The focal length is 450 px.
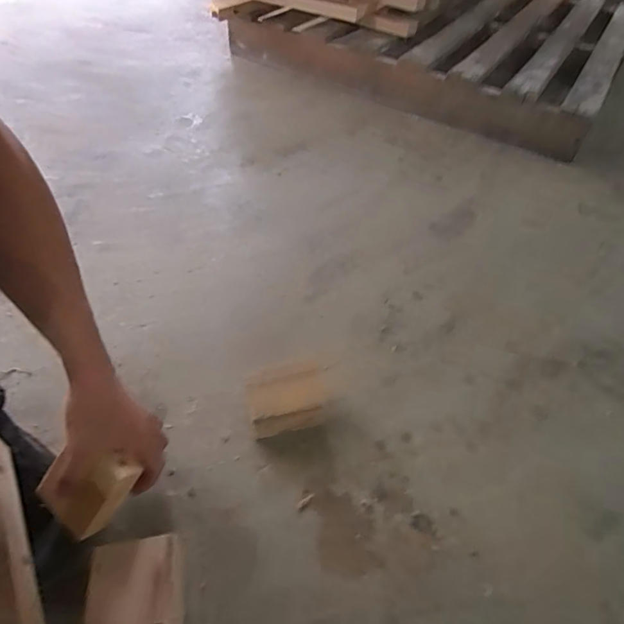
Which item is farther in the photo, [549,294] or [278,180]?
[278,180]

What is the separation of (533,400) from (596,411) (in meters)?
0.083

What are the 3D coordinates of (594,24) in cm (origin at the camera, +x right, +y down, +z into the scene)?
(92.3, -93.7, 146.9)

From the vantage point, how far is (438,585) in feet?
1.524

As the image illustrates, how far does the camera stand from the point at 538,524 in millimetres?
504

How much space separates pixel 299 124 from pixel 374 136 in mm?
181

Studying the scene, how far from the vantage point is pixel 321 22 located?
118.1 cm

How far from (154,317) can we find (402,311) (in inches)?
14.94

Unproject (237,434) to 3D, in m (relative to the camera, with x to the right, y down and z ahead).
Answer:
(-0.093, 0.152, 0.558)

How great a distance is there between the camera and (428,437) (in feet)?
1.885

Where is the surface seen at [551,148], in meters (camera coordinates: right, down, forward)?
(0.537, -0.366, 1.008)

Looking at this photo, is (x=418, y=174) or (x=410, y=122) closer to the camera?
(x=418, y=174)

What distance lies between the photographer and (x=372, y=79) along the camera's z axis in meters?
1.127

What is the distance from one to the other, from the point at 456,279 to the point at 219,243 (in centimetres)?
41.3

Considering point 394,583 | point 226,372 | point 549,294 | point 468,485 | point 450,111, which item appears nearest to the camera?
point 394,583

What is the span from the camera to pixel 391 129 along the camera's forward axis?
3.527ft

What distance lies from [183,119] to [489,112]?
72.1 centimetres

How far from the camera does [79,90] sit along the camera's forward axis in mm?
1146

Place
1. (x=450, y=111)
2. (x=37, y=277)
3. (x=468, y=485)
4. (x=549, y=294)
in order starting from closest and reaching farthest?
(x=37, y=277) < (x=468, y=485) < (x=549, y=294) < (x=450, y=111)

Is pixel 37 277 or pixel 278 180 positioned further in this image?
pixel 278 180

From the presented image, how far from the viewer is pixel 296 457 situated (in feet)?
1.789

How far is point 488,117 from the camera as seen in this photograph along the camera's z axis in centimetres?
104.9

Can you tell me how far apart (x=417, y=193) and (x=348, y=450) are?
55.0cm
